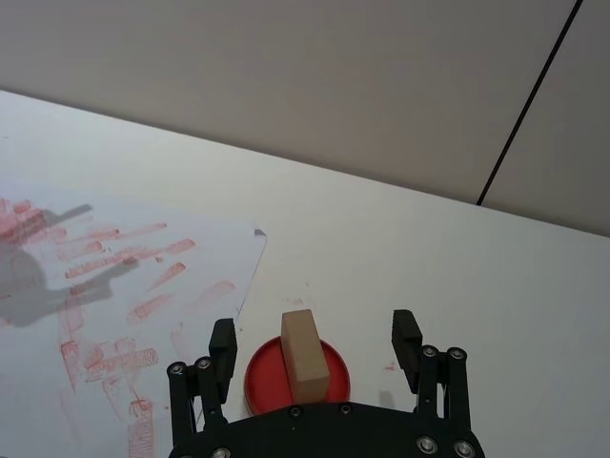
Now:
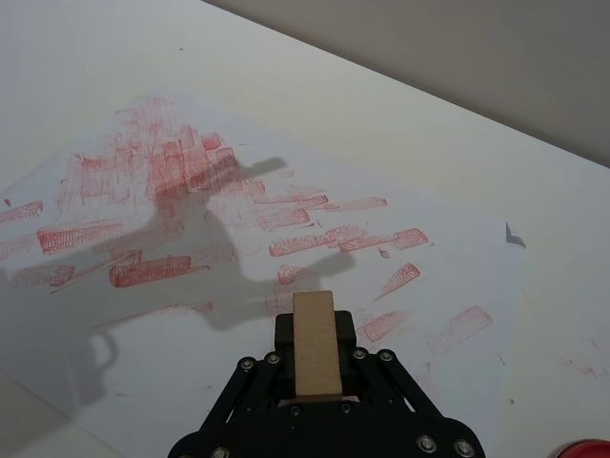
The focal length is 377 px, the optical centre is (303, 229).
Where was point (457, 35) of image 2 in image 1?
[219, 101]
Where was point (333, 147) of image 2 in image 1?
[127, 194]
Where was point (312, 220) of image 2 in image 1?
[103, 248]
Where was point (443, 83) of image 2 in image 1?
[224, 135]
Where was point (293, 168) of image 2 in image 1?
[92, 214]
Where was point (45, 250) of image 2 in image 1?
out of view
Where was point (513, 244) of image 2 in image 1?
[258, 236]
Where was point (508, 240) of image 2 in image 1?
[255, 234]
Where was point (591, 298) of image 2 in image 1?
[311, 259]
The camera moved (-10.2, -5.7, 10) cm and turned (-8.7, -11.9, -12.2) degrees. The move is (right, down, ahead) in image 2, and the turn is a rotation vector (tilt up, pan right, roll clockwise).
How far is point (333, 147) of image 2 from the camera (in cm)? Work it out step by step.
Match in image 1: (127, 194)
Lens distortion: small
Corrected for the turn = (127, 194) rotated by (8.7, 11.9, 12.2) degrees = (227, 112)
Disparity in x = 227 - 333 = -106 px
Pixels from centre = 227 - 303 = -76 px
Depth = (focal length × move right - pixels from centre × move ahead) / disparity = (377 × (-10.2) - (-76) × 10) / (-106) = (-3845.4 - (-760)) / (-106) = -3085.4 / (-106) = 29.1 cm
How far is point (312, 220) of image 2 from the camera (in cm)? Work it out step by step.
Match in image 1: (103, 248)
Lens distortion: small
Corrected for the turn = (103, 248) rotated by (8.7, 11.9, 12.2) degrees = (199, 160)
Disparity in x = 199 - 312 = -113 px
Pixels from centre = 199 - 303 = -104 px
Depth = (focal length × move right - pixels from centre × move ahead) / disparity = (377 × (-10.2) - (-104) × 10) / (-113) = (-3845.4 - (-1040)) / (-113) = -2805.4 / (-113) = 24.8 cm
